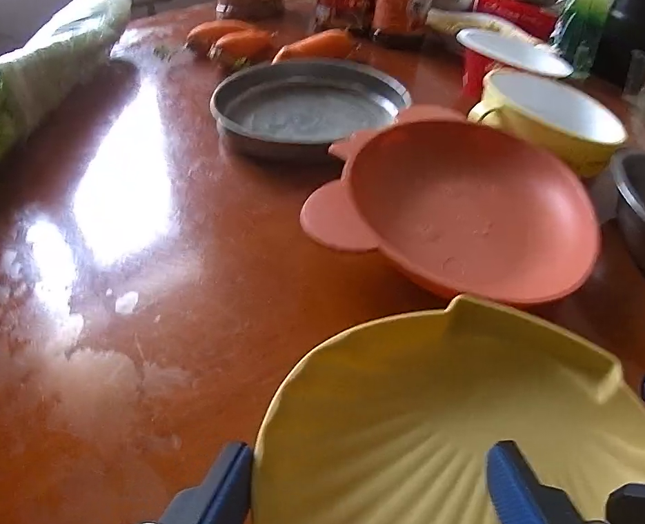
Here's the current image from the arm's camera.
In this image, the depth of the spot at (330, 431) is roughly 12.9 centimeters.
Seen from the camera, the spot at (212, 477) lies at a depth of 9.2 centimeters.
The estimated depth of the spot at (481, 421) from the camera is 14.0 centimeters.
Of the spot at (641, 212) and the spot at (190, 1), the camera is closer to the spot at (641, 212).
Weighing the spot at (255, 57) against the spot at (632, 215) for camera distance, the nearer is the spot at (632, 215).
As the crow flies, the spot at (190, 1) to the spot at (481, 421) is 144.3 centimeters.
